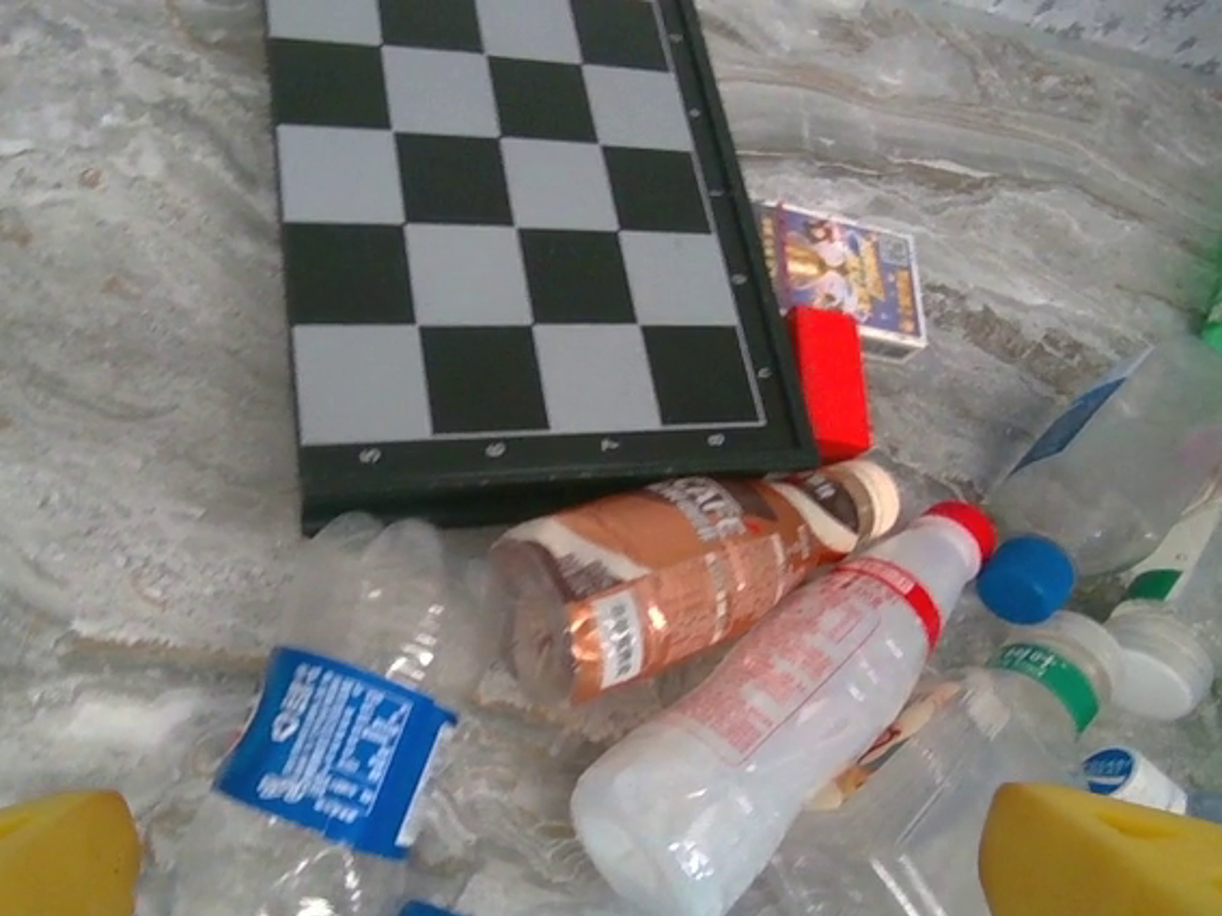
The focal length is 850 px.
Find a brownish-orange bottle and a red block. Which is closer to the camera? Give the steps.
Brownish-orange bottle: at (684, 583), depth ≈ 25.3 cm
Red block: at (828, 380), depth ≈ 33.2 cm
Comparison: 25.3 < 33.2
Closer to the camera: brownish-orange bottle
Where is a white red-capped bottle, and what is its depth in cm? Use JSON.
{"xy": [770, 733], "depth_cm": 24.7}
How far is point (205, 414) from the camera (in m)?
0.291
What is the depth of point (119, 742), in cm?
25.2
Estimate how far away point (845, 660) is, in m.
0.266
